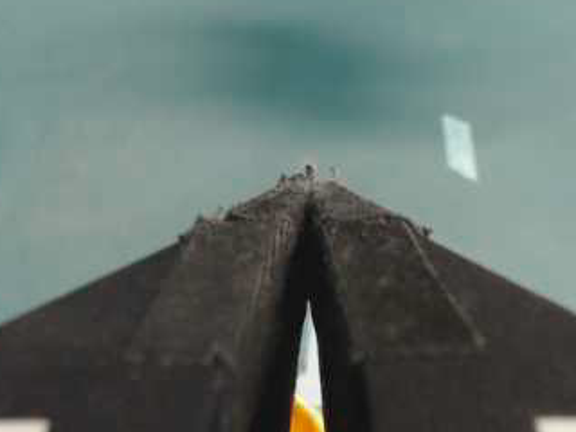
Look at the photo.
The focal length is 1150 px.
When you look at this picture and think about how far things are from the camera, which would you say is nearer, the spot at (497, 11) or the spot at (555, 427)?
spot at (555, 427)

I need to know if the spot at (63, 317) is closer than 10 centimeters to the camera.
Yep

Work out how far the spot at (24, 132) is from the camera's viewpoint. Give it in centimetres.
55.0

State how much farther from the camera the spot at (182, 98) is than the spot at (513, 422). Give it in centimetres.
50.8

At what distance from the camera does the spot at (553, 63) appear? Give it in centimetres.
60.3

